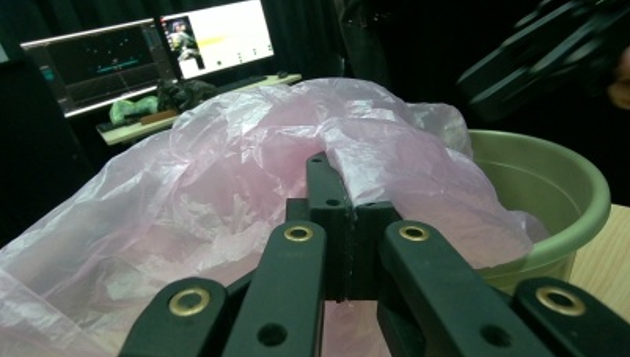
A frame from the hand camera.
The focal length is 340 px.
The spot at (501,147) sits 32.8 cm from the camera.
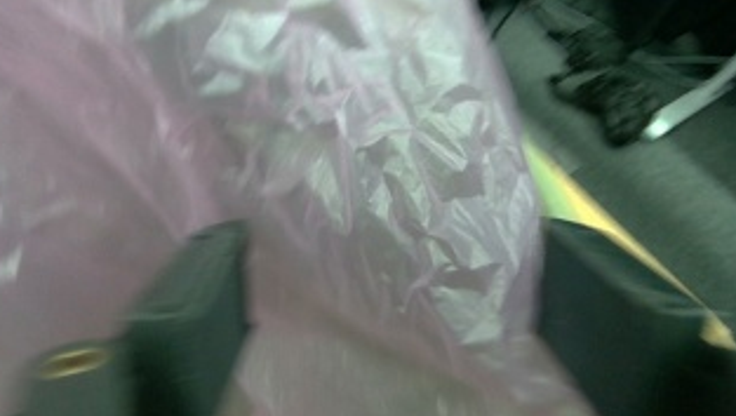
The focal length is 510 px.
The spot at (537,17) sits 173.5 cm from the camera.
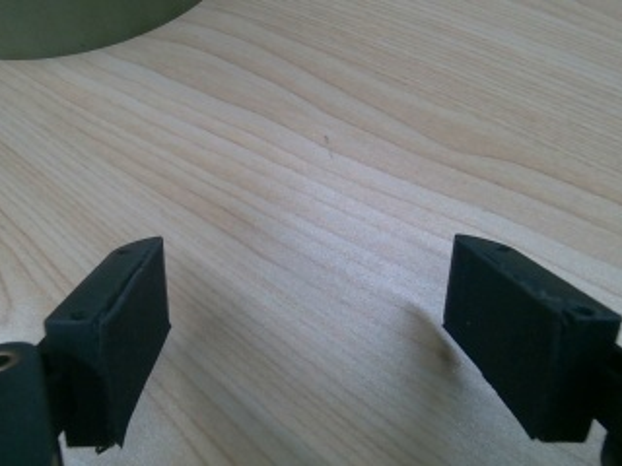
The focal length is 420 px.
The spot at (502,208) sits 13.3 cm from the camera.
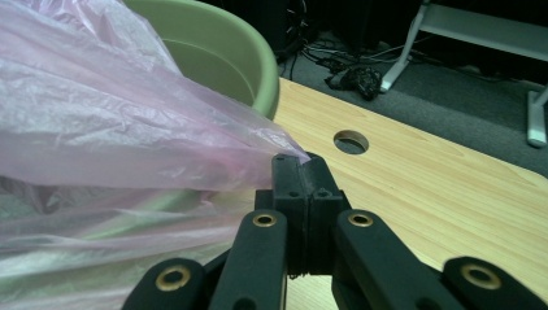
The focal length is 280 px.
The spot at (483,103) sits 159.5 cm from the camera.
